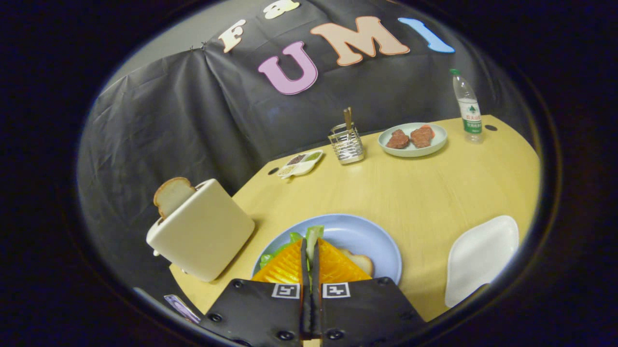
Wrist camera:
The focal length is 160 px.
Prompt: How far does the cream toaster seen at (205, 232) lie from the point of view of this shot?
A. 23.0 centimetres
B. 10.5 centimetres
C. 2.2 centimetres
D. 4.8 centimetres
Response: A

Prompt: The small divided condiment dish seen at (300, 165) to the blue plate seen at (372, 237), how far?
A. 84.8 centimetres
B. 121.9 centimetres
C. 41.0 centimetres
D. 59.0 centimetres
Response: C

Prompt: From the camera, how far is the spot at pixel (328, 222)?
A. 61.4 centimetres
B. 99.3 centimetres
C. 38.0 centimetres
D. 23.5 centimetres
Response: D

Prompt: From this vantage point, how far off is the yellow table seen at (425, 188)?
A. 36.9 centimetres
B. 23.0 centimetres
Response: B

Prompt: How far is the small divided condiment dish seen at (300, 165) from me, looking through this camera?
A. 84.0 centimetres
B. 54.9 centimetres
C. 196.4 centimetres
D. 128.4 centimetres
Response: B

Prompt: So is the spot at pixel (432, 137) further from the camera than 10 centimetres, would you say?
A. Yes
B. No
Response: A

